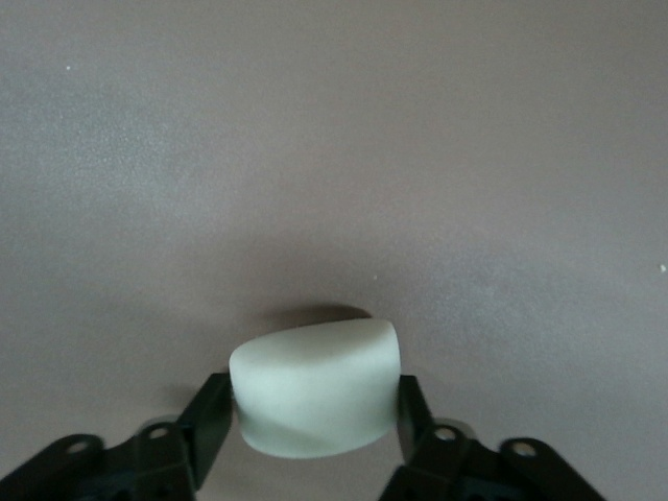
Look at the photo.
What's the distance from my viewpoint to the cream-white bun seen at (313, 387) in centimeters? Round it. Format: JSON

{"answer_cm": 13}

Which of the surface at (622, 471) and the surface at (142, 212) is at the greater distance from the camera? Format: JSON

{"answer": "surface at (622, 471)"}

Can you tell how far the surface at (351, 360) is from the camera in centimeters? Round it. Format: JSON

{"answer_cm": 13}

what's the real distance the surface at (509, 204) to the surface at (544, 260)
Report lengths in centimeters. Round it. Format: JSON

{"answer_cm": 3}

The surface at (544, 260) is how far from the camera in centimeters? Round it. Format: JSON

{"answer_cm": 17}

